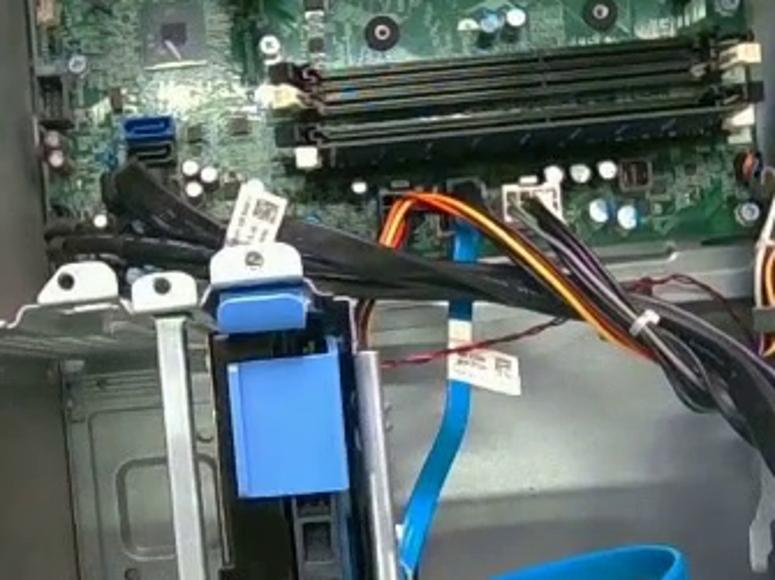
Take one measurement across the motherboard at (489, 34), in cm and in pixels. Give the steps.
Actual span ≈ 24.3 cm
Opposite edges: (33, 34), (746, 34)
Span in the image = 746 − 33 = 713 px
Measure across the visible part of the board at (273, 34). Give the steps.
Actual span ≈ 22.1 cm
Opposite edges: (33, 34), (672, 34)
Span in the image = 672 − 33 = 639 px
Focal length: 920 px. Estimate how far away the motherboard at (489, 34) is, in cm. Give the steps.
Distance from the camera = focal length × actual span / span in the image = 920 × 24.3 / 713 = 31.4 cm
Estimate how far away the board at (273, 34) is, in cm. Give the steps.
Distance from the camera = focal length × actual span / span in the image = 920 × 22.1 / 639 = 31.8 cm
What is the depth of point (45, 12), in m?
0.313
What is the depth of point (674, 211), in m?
0.315
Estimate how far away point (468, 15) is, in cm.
31.6
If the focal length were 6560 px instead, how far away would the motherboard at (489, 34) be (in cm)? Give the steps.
Distance from the camera = focal length × actual span / span in the image = 6560 × 24.3 / 713 = 223.6 cm
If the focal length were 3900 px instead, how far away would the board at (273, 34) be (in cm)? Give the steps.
Distance from the camera = focal length × actual span / span in the image = 3900 × 22.1 / 639 = 134.9 cm
